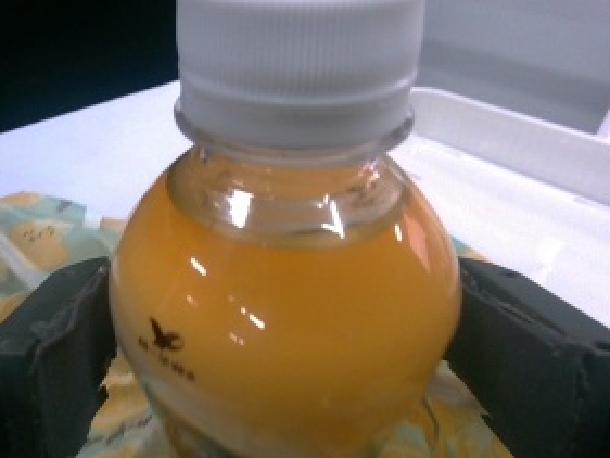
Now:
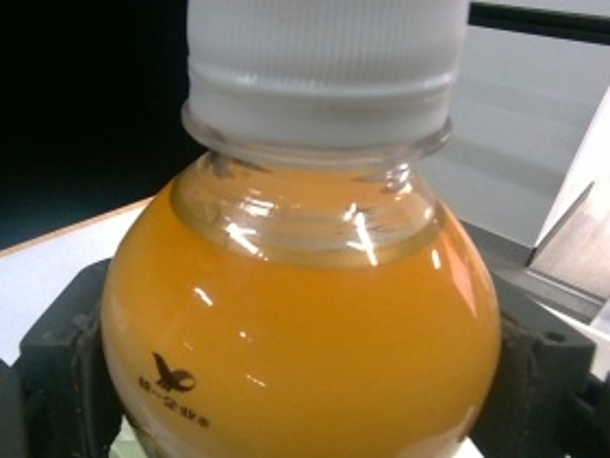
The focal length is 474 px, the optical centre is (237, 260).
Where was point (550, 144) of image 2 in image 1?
[602, 54]
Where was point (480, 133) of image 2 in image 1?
[522, 48]
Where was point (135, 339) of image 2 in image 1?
moved
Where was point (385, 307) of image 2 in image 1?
moved
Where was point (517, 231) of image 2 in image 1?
hidden
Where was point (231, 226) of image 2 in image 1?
moved
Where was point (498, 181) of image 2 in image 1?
[540, 101]
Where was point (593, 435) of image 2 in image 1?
on the gripper
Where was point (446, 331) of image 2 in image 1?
moved
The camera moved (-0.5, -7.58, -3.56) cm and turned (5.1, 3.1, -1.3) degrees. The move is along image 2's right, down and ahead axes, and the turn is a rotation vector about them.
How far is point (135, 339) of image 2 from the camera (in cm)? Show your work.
Same point in image 1: it moved, so can't triangulate
Estimated depth: about 6.7 cm
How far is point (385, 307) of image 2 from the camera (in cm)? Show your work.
Same point in image 1: it moved, so can't triangulate
Estimated depth: about 6.2 cm
